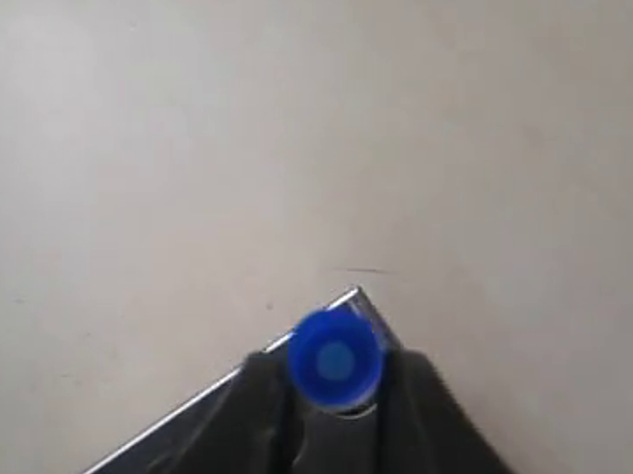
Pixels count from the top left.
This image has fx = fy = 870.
How far is the spot at x=37, y=231 from where the picture was taken (m)?
Answer: 0.349 m
distance camera the spot at x=561, y=166
Answer in m.
Answer: 0.334 m
From this vantage point, how far off is the spot at x=431, y=136 (m)?
Answer: 0.344 m
Is the distance from the camera to the spot at x=297, y=117 greater than the distance to the spot at x=399, y=448?
Answer: yes
